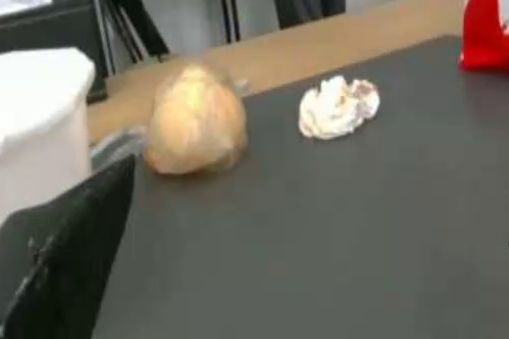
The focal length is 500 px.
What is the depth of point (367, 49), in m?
0.61
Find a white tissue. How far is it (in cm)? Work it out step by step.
Location: (334, 107)
Opposite edges: (300, 107), (377, 107)
Apparent size = 377 - 300 = 77 px
Physical size ~ 6.7 cm
Depth = focal length * physical size / apparent size = 500 * 6.7 / 77 = 43.5 cm
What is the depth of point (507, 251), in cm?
25.1
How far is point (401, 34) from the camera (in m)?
0.65
